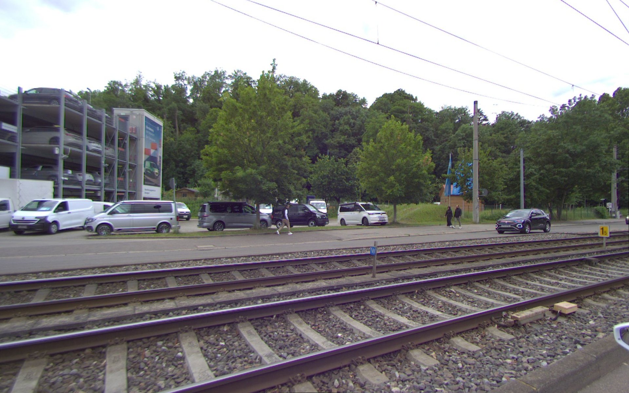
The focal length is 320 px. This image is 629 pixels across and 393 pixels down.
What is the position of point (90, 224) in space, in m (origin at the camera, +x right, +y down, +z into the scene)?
(-12.18, 1.34, 17.39)

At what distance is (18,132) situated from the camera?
2267cm

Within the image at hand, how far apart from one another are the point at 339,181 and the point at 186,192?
22.5 meters

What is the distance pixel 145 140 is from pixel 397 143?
88.4 ft

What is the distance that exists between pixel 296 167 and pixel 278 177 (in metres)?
1.46

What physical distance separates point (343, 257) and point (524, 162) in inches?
1454

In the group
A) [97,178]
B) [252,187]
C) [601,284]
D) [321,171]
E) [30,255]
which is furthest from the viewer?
[321,171]

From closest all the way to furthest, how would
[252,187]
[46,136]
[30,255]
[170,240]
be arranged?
[30,255] → [170,240] → [252,187] → [46,136]

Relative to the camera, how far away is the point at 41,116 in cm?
2477

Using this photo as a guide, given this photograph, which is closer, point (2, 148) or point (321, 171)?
point (2, 148)

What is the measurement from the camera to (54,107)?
23.8m

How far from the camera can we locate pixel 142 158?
3467 cm

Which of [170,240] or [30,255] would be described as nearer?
[30,255]

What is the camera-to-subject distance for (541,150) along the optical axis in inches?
1466

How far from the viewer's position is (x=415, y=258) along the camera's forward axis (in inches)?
317

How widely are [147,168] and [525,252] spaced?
3672 cm

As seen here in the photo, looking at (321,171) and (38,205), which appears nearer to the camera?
(38,205)

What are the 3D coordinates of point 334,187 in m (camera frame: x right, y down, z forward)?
(2.66, -1.70, 48.22)

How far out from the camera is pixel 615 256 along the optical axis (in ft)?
31.9

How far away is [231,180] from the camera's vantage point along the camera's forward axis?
18.0 m

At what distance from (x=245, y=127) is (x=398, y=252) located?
12.1m

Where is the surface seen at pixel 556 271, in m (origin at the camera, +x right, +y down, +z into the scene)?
(5.42, 1.59, 7.31)

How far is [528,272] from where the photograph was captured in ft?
23.4
